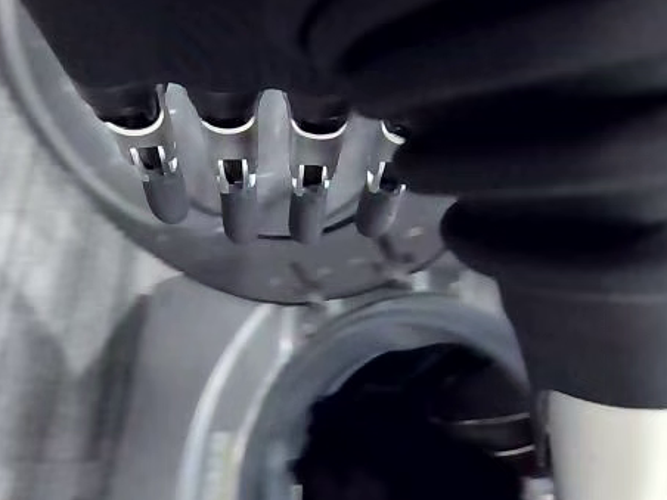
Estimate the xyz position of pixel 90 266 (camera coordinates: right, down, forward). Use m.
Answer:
(-0.354, 0.025, 0.648)

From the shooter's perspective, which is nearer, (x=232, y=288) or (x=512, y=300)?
(x=512, y=300)

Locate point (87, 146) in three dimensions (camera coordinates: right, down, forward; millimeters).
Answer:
(-213, -88, 397)

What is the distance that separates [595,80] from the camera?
0.147 ft

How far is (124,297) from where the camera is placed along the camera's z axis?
2.214 ft

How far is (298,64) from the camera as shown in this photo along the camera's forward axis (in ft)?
0.238

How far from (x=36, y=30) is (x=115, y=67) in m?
0.349

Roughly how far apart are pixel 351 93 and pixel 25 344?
648 mm

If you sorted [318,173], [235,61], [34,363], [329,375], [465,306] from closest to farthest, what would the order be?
1. [235,61]
2. [318,173]
3. [465,306]
4. [329,375]
5. [34,363]

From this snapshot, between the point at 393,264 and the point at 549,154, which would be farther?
the point at 393,264

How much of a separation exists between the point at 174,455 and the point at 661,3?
594 mm

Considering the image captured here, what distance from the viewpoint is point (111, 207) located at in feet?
1.442

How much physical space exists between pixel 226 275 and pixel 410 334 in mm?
194

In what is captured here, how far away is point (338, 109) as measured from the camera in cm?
11.1

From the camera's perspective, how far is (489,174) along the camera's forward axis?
0.055m

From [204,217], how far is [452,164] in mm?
382

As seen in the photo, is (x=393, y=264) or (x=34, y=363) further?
(x=34, y=363)

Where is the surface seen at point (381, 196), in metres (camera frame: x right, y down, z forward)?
(0.016, -0.018, 0.155)

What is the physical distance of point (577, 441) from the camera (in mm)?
60

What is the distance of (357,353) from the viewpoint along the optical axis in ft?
1.436

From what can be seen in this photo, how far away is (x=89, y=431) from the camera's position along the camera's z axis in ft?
1.916

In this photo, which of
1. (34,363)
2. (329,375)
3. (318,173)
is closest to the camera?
(318,173)

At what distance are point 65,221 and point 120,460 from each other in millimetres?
348
